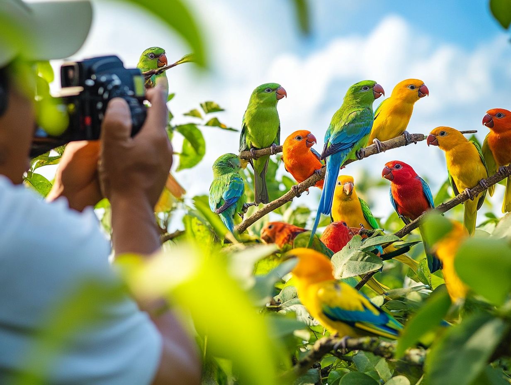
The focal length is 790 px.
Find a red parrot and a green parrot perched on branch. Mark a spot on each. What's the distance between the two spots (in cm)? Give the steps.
Red parrot: pixel (410, 198), depth ≈ 145.9 cm
Green parrot perched on branch: pixel (262, 132), depth ≈ 168.0 cm
Gap in the image plane ≈ 30.6 cm
Depth gap = 168.0 − 145.9 = 22.1 cm
Straight-line distance = √(gap in the image plane² + depth gap²) = √(30.6² + 22.1²) = 37.7 cm
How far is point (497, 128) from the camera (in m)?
1.495
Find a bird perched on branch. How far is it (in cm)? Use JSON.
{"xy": [347, 137], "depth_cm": 152.4}
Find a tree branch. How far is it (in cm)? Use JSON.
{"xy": [314, 176], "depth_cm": 132.0}
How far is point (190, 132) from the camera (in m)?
1.082
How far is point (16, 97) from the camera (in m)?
0.760
